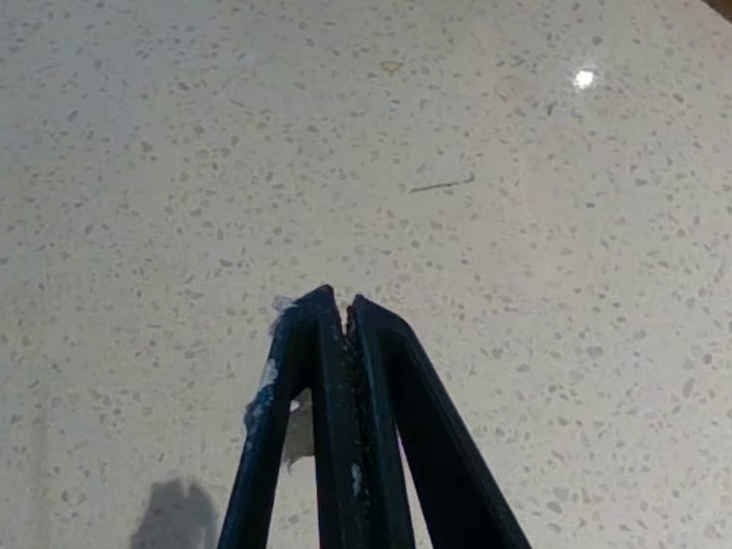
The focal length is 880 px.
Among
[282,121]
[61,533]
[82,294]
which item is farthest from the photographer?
[282,121]

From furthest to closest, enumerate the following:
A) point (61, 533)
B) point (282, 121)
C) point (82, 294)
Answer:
point (282, 121) > point (82, 294) > point (61, 533)

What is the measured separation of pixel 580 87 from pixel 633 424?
5.67 inches

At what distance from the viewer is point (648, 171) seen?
359 millimetres

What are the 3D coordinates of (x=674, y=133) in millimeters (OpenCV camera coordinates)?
(121, -55, 369)

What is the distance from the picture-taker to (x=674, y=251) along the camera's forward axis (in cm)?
34.2

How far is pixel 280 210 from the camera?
33.5cm

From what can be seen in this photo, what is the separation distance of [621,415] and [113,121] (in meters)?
0.22

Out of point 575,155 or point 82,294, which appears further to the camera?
point 575,155

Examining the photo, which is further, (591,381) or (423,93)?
(423,93)

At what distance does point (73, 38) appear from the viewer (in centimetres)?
36.4

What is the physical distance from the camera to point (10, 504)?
0.27 meters

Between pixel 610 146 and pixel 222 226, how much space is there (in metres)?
0.16

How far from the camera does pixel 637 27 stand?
1.292 feet

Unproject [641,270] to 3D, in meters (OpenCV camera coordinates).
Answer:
(0.100, -0.001, 0.337)

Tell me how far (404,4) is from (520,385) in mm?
177

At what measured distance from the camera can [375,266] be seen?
0.33 meters

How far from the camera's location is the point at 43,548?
0.879 ft

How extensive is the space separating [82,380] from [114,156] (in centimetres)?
9.4

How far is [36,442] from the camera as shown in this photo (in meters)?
0.28

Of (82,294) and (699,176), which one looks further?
(699,176)

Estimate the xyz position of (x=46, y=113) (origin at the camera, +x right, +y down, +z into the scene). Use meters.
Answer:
(-0.129, -0.065, 0.345)

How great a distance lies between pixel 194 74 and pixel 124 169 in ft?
0.17
